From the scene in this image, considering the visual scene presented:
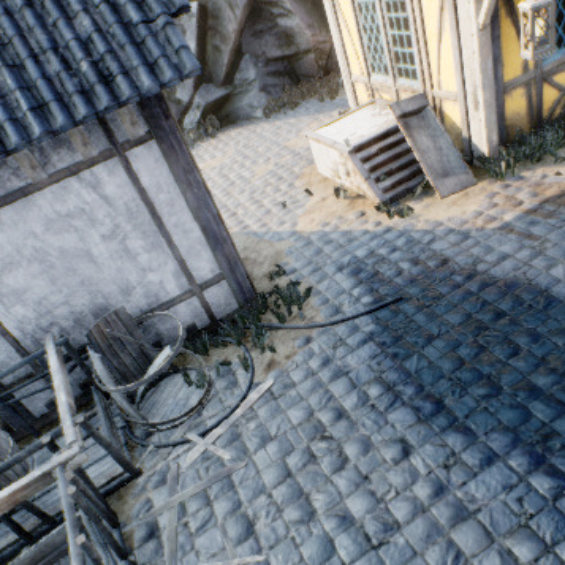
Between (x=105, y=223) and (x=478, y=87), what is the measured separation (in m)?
5.29

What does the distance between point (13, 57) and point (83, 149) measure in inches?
37.9

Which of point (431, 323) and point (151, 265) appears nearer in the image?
point (431, 323)

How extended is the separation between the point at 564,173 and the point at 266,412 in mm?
5328

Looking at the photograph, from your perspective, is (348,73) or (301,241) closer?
(301,241)

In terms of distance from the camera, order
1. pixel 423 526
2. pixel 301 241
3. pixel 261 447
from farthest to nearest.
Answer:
pixel 301 241, pixel 261 447, pixel 423 526

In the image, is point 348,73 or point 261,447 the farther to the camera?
point 348,73

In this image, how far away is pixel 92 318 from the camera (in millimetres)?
6042

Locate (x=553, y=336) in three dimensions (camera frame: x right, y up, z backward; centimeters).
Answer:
(265, -53, -466)

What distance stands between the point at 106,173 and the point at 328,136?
452cm

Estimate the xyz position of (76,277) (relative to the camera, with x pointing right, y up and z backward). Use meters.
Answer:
(-2.20, 0.02, -5.80)

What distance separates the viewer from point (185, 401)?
18.8 feet

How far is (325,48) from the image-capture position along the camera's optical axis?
1401 cm

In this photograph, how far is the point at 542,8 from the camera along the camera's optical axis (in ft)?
17.5

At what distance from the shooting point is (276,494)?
4327 mm

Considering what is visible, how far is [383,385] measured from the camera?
4919 millimetres

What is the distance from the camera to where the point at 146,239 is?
592 centimetres

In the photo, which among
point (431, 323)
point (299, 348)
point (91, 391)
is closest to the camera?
point (431, 323)

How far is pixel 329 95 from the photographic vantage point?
13146 mm

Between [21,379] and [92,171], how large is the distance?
97.9 inches

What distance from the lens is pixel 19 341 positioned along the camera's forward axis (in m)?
5.83

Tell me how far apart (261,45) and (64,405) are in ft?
40.6

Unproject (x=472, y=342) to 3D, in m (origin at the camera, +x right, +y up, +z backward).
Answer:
(1.96, -0.63, -4.96)
